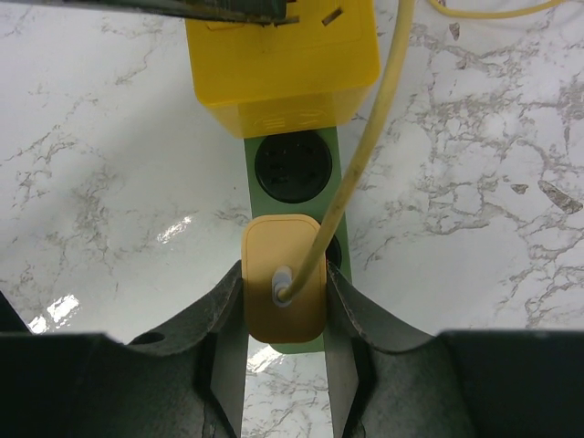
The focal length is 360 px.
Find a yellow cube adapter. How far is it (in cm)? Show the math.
Location: (303, 75)
Opposite edges: (193, 79), (378, 55)
Size in the image = sqrt((378 - 193)^2 + (79 - 55)^2) = 187 px
True size: about 5.8 cm
Depth = focal length * true size / size in the image = 360 * 5.8 / 187 = 11.2 cm
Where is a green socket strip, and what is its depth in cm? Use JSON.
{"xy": [265, 204], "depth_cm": 17.5}
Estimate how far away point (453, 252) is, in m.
0.20
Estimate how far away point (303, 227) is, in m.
0.13
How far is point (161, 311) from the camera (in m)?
0.21
